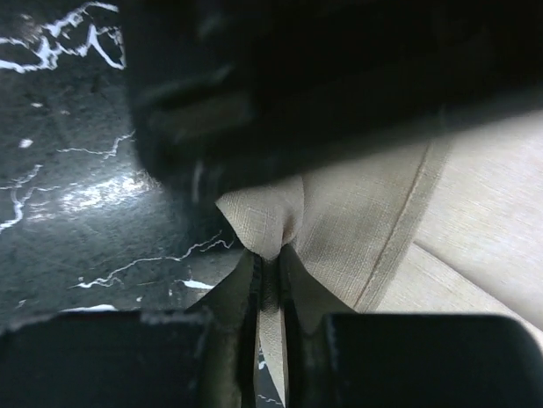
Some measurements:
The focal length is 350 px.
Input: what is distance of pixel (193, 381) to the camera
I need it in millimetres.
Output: About 30 mm
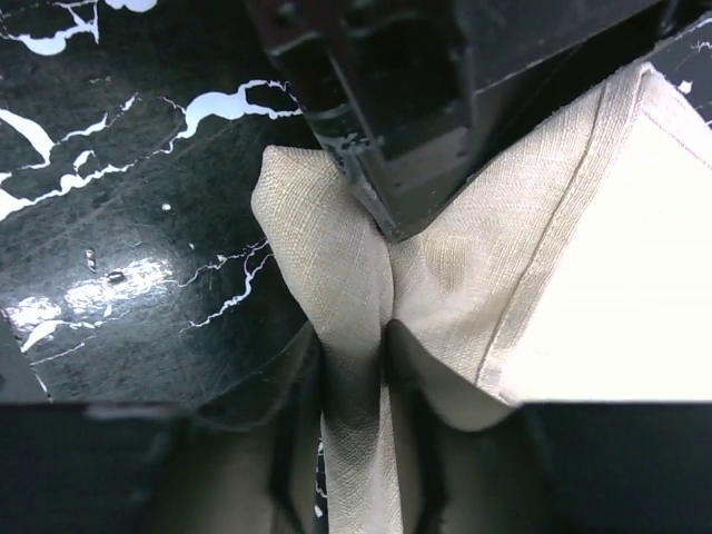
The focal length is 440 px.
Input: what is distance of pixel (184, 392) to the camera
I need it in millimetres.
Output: About 144 mm
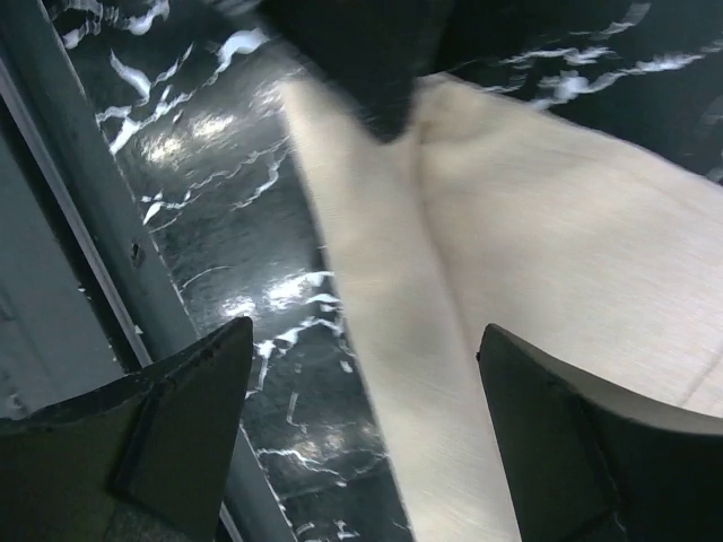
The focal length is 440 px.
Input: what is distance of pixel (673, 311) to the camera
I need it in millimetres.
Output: About 193 mm
